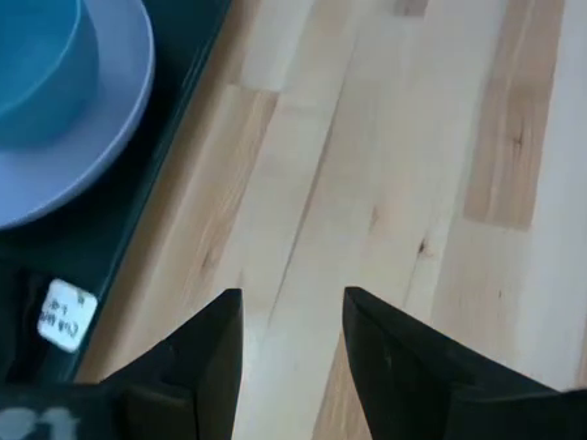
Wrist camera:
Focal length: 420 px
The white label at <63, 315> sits 0.23 metres from the gripper's fingertips.
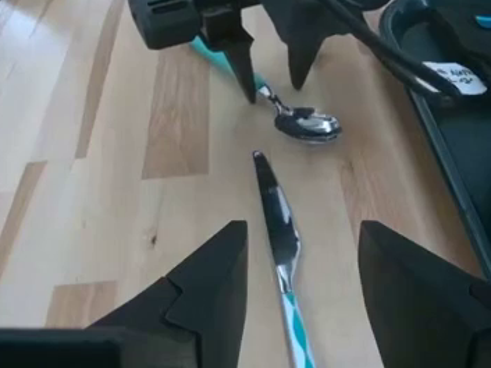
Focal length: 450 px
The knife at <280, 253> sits 0.16 metres from the gripper's fingertips.
